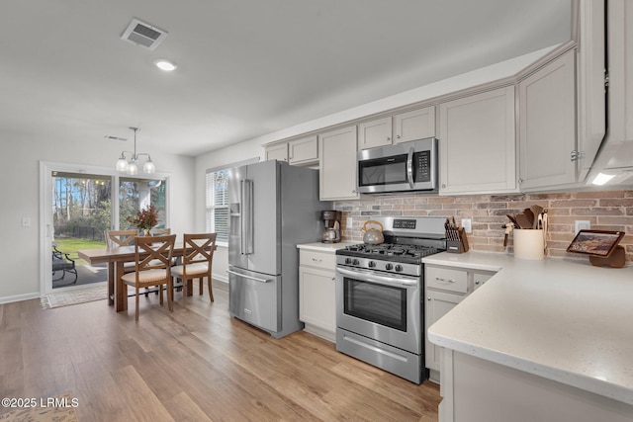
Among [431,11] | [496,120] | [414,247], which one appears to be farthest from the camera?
[414,247]

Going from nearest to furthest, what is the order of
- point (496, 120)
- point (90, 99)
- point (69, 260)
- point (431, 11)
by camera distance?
point (431, 11) < point (496, 120) < point (90, 99) < point (69, 260)

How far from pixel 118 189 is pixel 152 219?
1.76m

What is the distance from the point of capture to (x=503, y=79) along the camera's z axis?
2066 millimetres

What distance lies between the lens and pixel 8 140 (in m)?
4.26

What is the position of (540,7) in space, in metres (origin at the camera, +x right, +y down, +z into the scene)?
(1.33, -1.21, 1.75)

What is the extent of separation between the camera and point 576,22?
140 centimetres

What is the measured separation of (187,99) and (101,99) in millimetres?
911

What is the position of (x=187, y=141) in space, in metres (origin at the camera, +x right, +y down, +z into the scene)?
(-2.20, -1.18, 5.02)

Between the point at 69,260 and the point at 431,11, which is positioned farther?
the point at 69,260

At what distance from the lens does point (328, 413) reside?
1.86 m

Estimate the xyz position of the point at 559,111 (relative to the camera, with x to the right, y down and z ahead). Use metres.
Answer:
(1.39, -0.57, 1.69)

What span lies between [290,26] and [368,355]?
2.54 m

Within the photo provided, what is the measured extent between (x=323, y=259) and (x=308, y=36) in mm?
1893

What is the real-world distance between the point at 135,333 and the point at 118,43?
8.87 ft

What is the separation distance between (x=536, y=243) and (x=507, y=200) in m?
0.42

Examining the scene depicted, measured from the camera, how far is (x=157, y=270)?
406 cm

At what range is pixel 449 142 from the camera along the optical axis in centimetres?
236

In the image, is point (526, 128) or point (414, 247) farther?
point (414, 247)

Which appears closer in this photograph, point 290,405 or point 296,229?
point 290,405

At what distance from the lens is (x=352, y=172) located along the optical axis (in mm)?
3000

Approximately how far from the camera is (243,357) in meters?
2.58

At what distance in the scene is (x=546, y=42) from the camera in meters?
2.13
